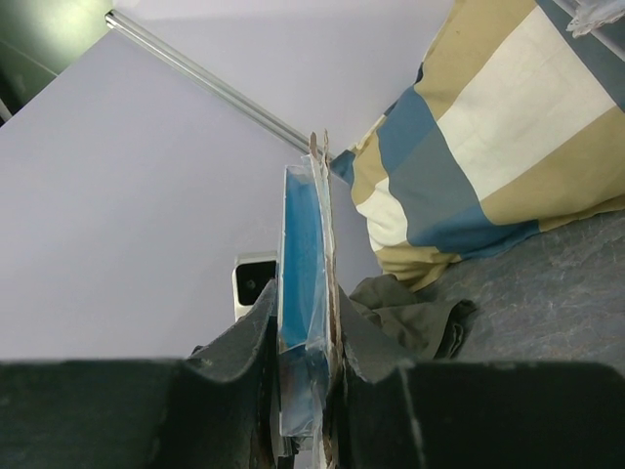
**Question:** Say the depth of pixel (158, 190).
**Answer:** about 0.865 m

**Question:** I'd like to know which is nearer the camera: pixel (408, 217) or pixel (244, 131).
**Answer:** pixel (408, 217)

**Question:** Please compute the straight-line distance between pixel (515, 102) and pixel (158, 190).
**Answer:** about 0.722 m

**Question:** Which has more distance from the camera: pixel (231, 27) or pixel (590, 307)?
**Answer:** pixel (231, 27)

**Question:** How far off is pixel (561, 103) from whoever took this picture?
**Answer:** about 0.414 m

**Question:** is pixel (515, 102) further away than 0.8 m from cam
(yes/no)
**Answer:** no

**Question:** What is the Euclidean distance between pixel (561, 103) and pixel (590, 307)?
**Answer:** about 0.226 m

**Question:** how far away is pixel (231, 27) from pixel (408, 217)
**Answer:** about 0.552 m

